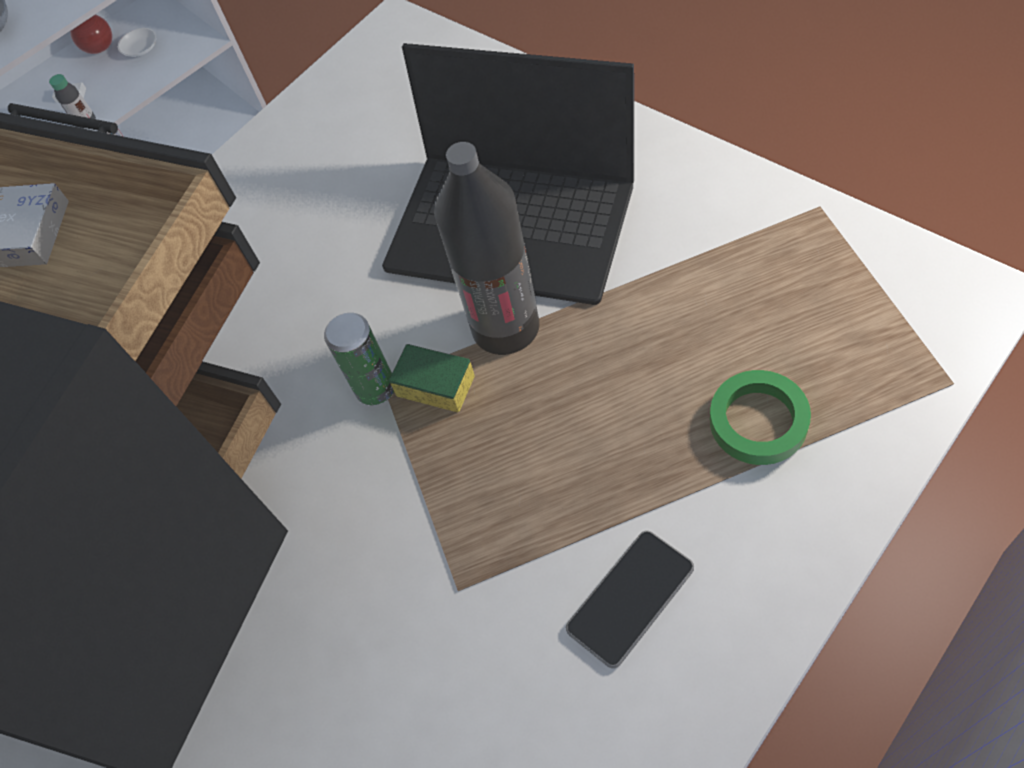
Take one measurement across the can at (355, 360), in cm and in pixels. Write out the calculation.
Actual size ≈ 4.9 cm
Opposite edges: (341, 368), (380, 349)
Apparent size = √((380 - 341)² + (368 - 349)²) = 43 px
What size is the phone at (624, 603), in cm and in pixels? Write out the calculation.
Actual size ≈ 14.3 cm
Opposite edges: (588, 650), (671, 546)
Apparent size = √((671 - 588)² + (650 - 546)²) = 133 px
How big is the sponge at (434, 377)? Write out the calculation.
Actual size ≈ 9.4 cm
Opposite edges: (395, 367), (469, 387)
Apparent size = √((469 - 395)² + (387 - 367)²) = 77 px
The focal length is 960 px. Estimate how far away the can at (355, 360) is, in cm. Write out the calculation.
Depth = focal length × actual size / apparent size = 960 × 4.9 / 43 = 109.4 cm
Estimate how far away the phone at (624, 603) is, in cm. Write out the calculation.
Depth = focal length × actual size / apparent size = 960 × 14.3 / 133 = 103.2 cm
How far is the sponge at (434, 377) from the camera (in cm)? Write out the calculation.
Depth = focal length × actual size / apparent size = 960 × 9.4 / 77 = 117.2 cm
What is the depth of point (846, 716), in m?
1.588
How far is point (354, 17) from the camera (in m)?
2.659
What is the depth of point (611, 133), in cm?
124.2
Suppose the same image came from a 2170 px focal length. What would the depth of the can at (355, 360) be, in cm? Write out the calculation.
Depth = focal length × actual size / apparent size = 2170 × 4.9 / 43 = 247.3 cm
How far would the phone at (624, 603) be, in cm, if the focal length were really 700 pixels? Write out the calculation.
Depth = focal length × actual size / apparent size = 700 × 14.3 / 133 = 75.3 cm
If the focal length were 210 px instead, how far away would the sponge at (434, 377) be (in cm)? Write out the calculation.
Depth = focal length × actual size / apparent size = 210 × 9.4 / 77 = 25.6 cm
